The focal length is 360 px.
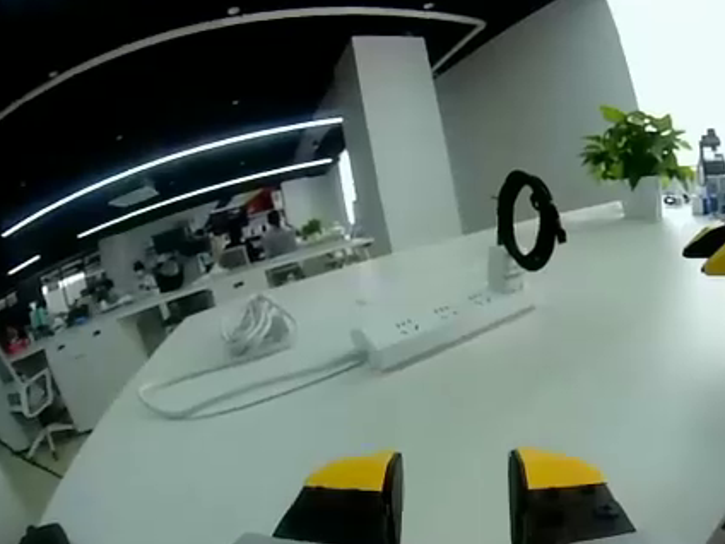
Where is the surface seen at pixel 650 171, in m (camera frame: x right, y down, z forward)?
(0.808, -0.304, 0.761)

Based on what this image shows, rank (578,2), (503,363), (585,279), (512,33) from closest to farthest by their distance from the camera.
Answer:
(503,363) < (585,279) < (578,2) < (512,33)

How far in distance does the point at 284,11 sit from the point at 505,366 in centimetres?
332.1

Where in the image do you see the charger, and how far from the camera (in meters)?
(508, 267), 0.366 meters

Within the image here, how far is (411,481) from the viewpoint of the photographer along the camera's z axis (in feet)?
0.549

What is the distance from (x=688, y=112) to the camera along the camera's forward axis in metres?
1.535

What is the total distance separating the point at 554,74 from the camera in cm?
260.3

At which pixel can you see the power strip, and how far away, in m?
[447, 331], 0.338 m

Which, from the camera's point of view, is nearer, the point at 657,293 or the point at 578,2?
the point at 657,293

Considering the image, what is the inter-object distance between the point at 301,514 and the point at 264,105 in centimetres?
516.1

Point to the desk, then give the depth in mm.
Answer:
(618, 368), 204 mm

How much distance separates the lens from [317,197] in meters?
5.682

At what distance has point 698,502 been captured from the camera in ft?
0.254

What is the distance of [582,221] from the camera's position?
3.182 feet

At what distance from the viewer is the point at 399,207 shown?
3.204m

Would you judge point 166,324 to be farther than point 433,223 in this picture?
No

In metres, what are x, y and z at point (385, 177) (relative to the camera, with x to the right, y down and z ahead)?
(0.188, -0.848, 3.159)

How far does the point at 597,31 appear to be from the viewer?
2.040m

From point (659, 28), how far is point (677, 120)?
782 mm
